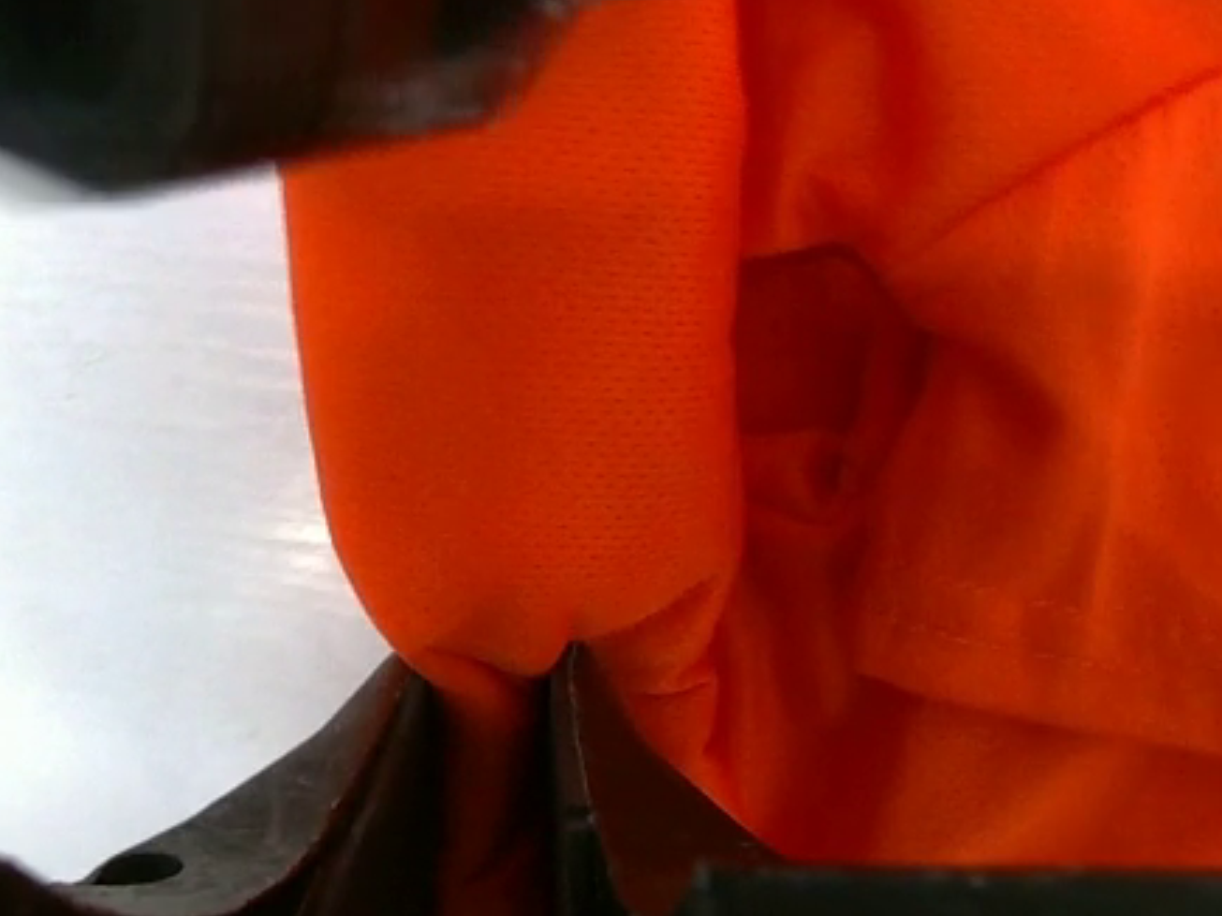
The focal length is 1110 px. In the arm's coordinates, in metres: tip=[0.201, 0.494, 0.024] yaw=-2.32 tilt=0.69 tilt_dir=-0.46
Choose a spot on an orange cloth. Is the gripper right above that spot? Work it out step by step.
Orange cloth: at (894, 355)
Where the gripper would land: (505, 657)
Offset right in the image ≈ 0.050 m
Offset up in the image ≈ 0.042 m
Image right, in the arm's axes = (cos(yaw), sin(yaw)) = (cos(-2.32), sin(-2.32)) = (-0.681, -0.732)
Image up, in the arm's axes = (-sin(yaw), cos(yaw)) = (0.732, -0.681)
Move = offset right × image right + offset up × image up = 0.050 × (-0.681, -0.732) + 0.042 × (0.732, -0.681) = (-0.003, -0.065) m
New position = tip + move = (0.201, 0.494) + (-0.003, -0.065) = (0.198, 0.429) m
Distance to move = √((-0.003)² + (-0.065)²) = 0.065 m
Lined up (within 0.02 m)? 0.065 ≥ 0.02, so no
